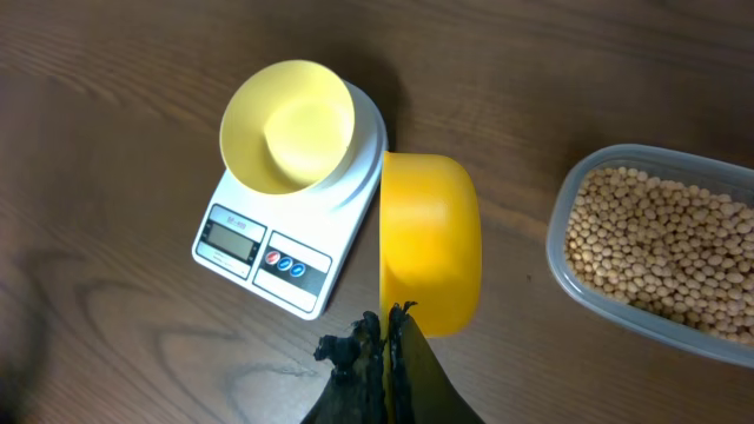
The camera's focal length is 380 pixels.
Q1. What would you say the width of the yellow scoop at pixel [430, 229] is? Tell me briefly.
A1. Around 1.2 inches, I'd say.

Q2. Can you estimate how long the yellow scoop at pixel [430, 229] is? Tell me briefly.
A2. Probably 2.3 inches.

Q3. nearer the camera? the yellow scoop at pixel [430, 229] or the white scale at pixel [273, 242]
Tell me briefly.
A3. Going with the yellow scoop.

